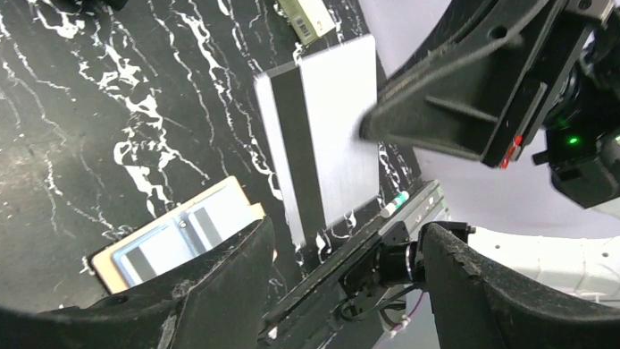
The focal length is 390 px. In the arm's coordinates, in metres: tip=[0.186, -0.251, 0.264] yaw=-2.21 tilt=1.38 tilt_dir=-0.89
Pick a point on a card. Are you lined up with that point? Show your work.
Card: pixel (328, 139)
Spot straight below the gripper: (83, 279)
Gap right in the picture: about -0.008 m, after correcting for the viewing angle (in raw pixels, the point is right of the landing spot)
Gap up in the picture: about 0.036 m
Picture right, in the arm's axes = (cos(yaw), sin(yaw)) = (cos(-2.21), sin(-2.21)) = (-0.597, -0.803)
Picture up, in the arm's axes = (-sin(yaw), cos(yaw)) = (0.803, -0.597)
Move = gap right * picture right + gap up * picture up = -0.008 * (-0.597, -0.803) + 0.036 * (0.803, -0.597) = (0.034, -0.015) m
Goal = tip + move = (0.186, -0.251) + (0.034, -0.015) = (0.220, -0.266) m
Distance to move = sqrt(0.034^2 + (-0.015)^2) = 0.037 m
Lined up (within 0.02 m)? 0.037 >= 0.02, so no
